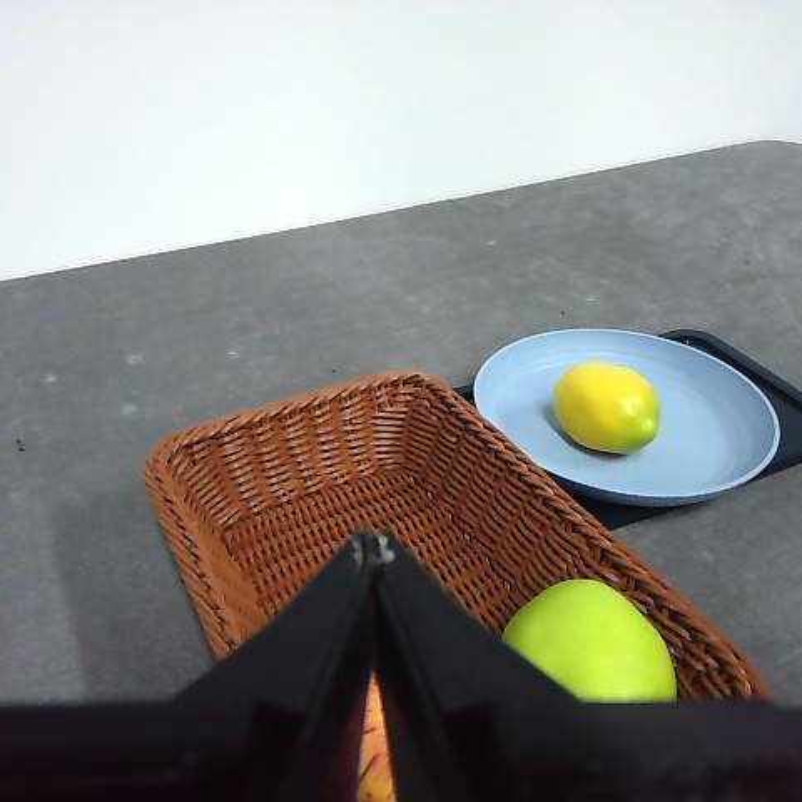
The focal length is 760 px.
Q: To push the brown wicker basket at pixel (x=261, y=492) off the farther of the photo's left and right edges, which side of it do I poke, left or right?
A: Left
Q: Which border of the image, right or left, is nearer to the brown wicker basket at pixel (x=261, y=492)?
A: Left
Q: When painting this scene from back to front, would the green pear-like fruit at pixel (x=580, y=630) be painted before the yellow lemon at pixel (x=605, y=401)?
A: No
